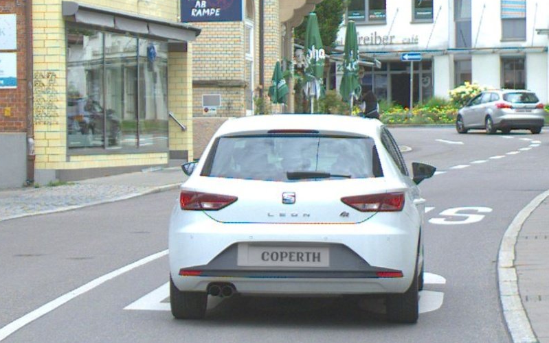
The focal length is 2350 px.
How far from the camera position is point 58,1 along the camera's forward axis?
130ft

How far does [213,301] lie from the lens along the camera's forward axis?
1583cm

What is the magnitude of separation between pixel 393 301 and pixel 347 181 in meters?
0.83

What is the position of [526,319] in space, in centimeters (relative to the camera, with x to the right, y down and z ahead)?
(180, 105, 1683)

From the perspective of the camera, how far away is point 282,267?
1536 cm

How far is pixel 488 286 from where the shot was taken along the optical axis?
64.1 ft

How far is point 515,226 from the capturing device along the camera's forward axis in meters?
27.5

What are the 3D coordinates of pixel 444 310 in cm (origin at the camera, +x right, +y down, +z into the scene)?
(127, 103, 1761)

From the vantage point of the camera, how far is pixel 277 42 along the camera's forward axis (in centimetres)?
5861

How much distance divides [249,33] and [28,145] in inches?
642

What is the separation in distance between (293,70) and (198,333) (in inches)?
1745

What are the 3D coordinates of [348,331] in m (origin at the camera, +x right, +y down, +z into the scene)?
(0.50, 1.08, 15.96)

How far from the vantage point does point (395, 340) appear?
15.6m

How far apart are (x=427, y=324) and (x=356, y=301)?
69 cm

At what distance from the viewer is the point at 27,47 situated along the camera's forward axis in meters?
39.7

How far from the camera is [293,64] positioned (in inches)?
2352
